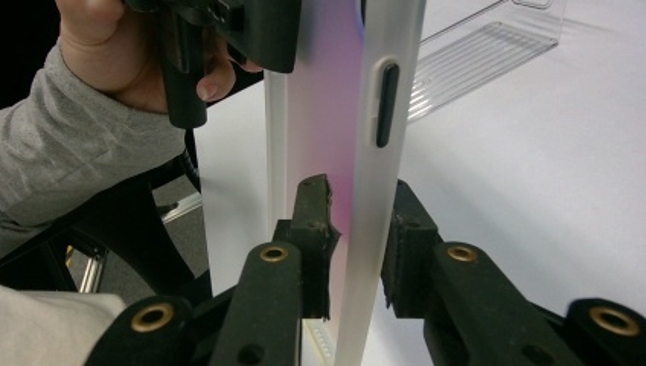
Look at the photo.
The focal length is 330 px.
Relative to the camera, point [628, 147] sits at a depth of 22 centimeters.
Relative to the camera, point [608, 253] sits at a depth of 19 centimeters.
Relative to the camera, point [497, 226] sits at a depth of 22 centimeters.
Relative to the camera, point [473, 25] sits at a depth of 40 centimeters.
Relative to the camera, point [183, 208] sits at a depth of 145 centimeters.
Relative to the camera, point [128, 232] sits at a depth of 44 centimeters.
